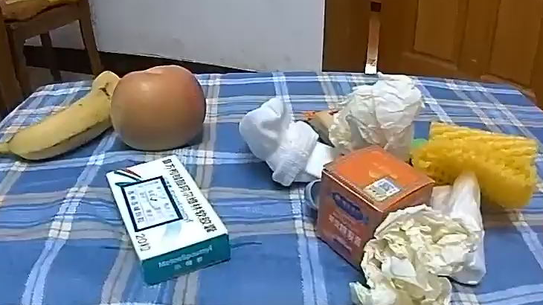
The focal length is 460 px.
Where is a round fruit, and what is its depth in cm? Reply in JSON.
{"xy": [159, 108], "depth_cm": 31.4}
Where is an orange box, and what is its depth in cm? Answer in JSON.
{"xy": [367, 201], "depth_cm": 21.4}
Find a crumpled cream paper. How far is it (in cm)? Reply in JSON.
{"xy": [408, 271], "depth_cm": 18.0}
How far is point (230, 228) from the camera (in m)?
0.272
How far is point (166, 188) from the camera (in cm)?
27.2
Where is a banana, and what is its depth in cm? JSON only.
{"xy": [59, 134], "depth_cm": 33.4}
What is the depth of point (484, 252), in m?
0.246
